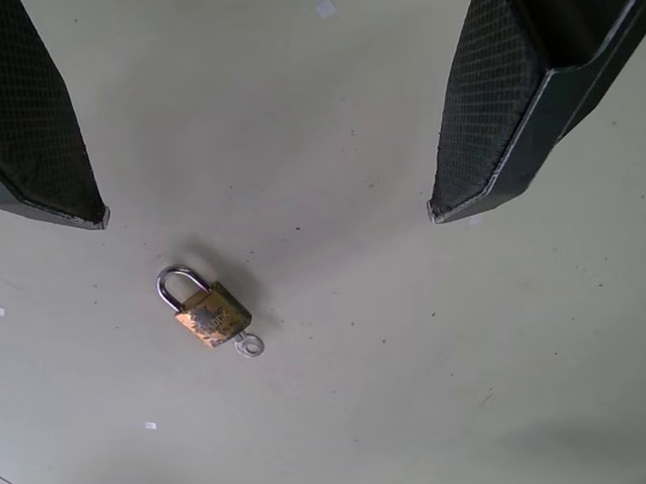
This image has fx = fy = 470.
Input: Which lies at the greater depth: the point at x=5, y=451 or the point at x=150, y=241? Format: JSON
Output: {"result": "point at x=5, y=451"}
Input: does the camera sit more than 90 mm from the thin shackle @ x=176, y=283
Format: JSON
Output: {"result": true}
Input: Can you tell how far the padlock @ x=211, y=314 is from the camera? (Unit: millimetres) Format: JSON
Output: {"result_mm": 187}
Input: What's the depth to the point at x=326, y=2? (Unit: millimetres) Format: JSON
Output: {"result_mm": 132}
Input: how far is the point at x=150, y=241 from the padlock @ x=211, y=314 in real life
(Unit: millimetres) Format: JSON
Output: {"result_mm": 38}
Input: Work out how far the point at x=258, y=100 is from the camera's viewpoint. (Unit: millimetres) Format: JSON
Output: {"result_mm": 145}
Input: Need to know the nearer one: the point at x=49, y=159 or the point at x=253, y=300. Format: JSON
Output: {"result": "point at x=49, y=159"}
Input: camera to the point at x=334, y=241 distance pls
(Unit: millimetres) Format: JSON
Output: {"result_mm": 182}
